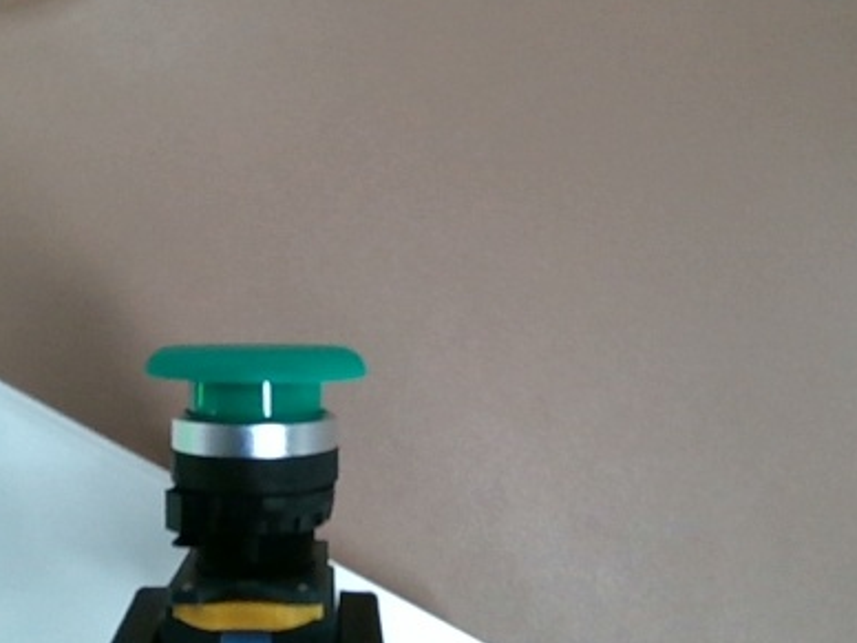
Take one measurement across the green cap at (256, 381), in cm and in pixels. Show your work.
True size ≈ 1.2 cm
Opposite edges: (256, 345), (256, 420)
Size in the image = 420 - 345 = 75 px
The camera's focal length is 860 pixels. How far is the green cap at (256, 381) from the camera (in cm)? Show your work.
Distance from the camera = focal length * true size / size in the image = 860 * 1.2 / 75 = 13.8 cm
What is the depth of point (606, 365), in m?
0.34
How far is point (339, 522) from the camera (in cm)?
33.4
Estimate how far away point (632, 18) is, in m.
0.36
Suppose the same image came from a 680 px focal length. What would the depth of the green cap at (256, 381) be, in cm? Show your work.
Distance from the camera = focal length * true size / size in the image = 680 * 1.2 / 75 = 10.9 cm
